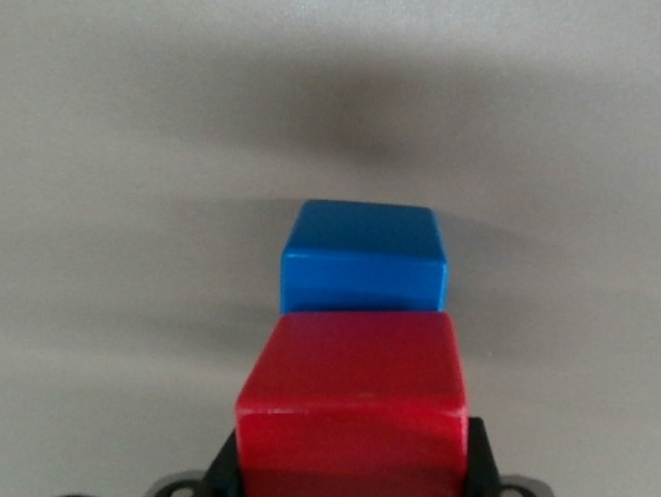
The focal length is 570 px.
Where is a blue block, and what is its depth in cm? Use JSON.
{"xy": [356, 255], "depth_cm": 17.2}
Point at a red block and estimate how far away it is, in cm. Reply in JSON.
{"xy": [351, 413], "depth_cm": 12.3}
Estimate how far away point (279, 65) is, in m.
0.193
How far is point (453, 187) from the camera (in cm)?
21.1
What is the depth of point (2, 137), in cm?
19.9
